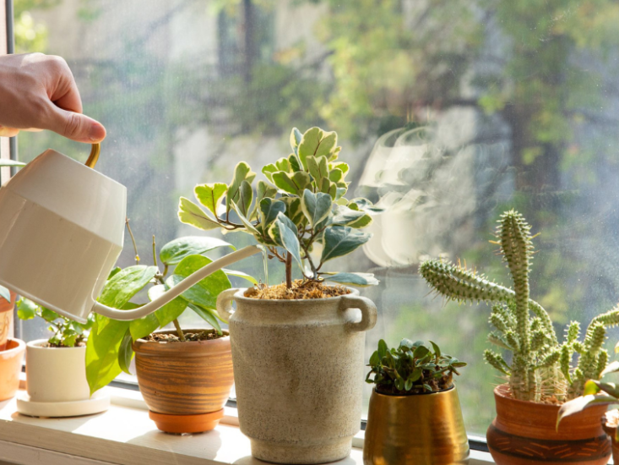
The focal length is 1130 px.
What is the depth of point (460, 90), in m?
1.170
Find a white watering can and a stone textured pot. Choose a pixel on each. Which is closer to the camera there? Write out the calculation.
White watering can: pixel (57, 233), depth ~ 89.4 cm
Stone textured pot: pixel (298, 373), depth ~ 107.0 cm
Comparison: 89.4 < 107.0
Answer: white watering can
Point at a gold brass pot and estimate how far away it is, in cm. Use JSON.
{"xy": [415, 438], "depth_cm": 104.1}
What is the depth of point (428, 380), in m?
1.060
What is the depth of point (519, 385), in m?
1.008
